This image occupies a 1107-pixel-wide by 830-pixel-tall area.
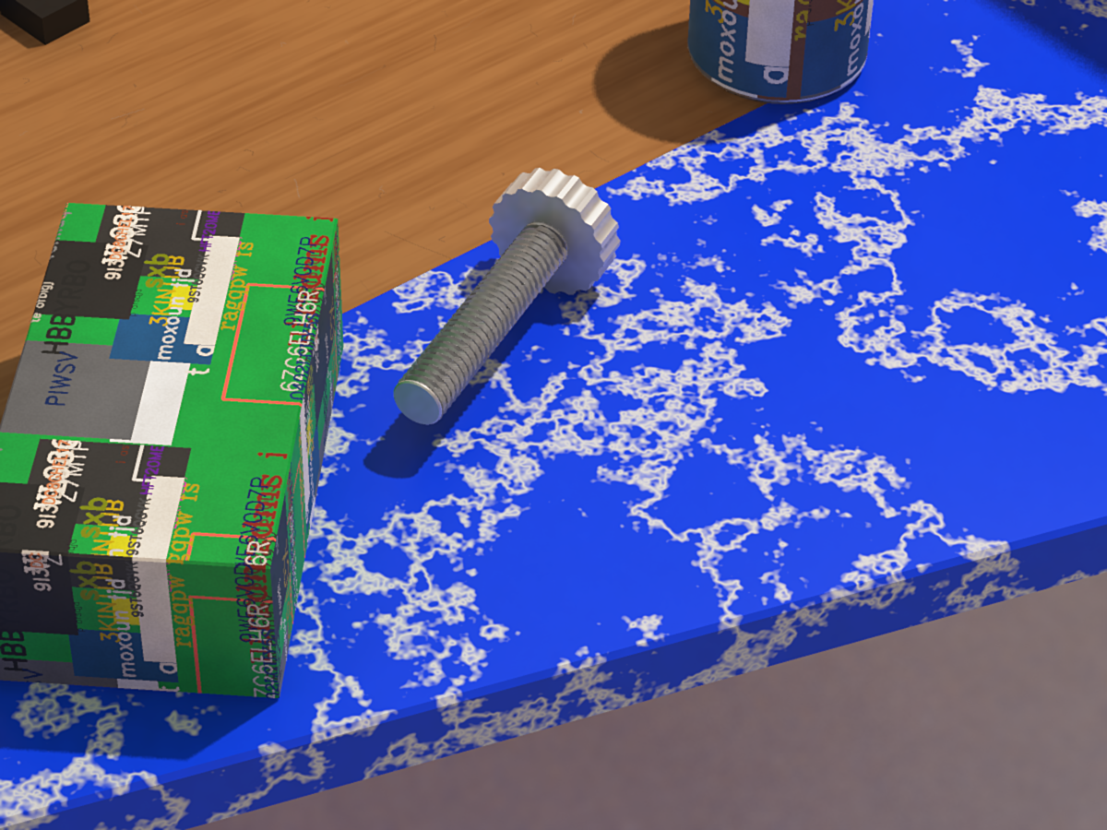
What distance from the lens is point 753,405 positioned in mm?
1092

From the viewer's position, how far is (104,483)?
0.969 m

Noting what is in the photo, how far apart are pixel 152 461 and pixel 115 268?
3.84 inches

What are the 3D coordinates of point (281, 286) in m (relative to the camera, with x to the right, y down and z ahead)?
(-0.094, -0.044, 1.040)

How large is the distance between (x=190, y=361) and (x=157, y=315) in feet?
0.087

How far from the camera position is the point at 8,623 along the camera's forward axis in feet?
3.184

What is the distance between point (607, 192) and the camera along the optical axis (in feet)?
3.868

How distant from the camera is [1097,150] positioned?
3.946 ft

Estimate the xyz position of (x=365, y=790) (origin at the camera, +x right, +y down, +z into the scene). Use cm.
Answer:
(-11.1, 22.3, 178.8)

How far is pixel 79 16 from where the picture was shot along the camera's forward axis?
4.095 feet

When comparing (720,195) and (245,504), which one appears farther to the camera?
(720,195)

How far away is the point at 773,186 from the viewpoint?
1.183 m

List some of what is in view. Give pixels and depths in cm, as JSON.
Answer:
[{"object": "bolt", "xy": [535, 254], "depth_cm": 110.3}]

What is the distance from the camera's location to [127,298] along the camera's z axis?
1034 millimetres

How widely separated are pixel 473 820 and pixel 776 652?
0.766m

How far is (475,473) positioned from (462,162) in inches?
6.87

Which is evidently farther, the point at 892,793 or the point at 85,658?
the point at 892,793

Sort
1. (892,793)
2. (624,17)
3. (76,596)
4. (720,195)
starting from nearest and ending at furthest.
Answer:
(76,596)
(720,195)
(624,17)
(892,793)
